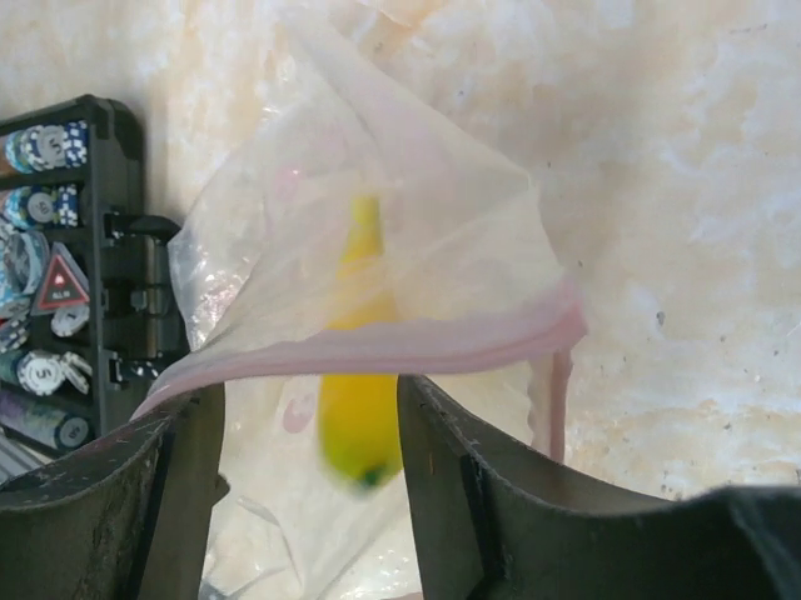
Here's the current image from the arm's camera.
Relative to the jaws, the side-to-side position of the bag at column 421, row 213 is 0.061 metres to the right.
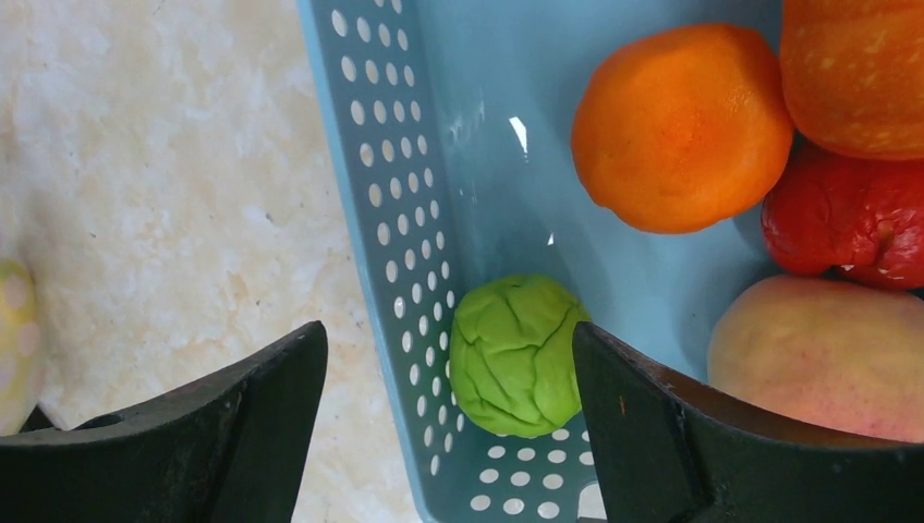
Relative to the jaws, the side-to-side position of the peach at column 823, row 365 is 0.120 metres to the right.
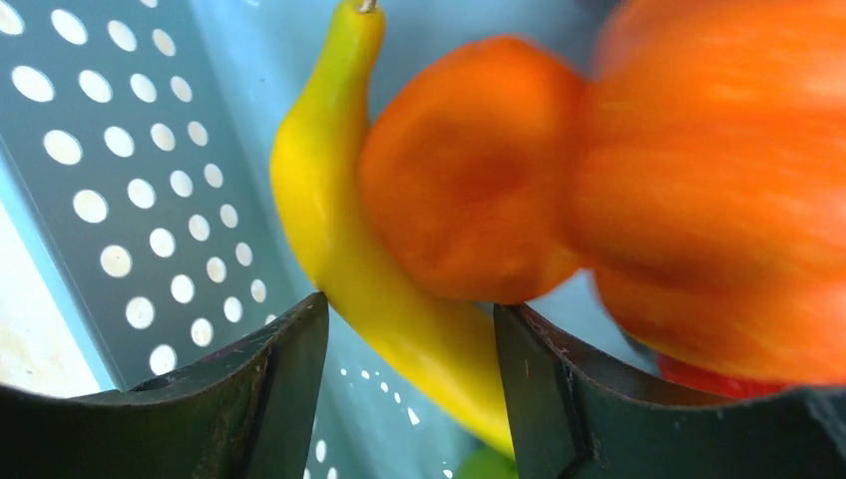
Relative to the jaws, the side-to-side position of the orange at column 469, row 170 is 0.015 metres to the right.
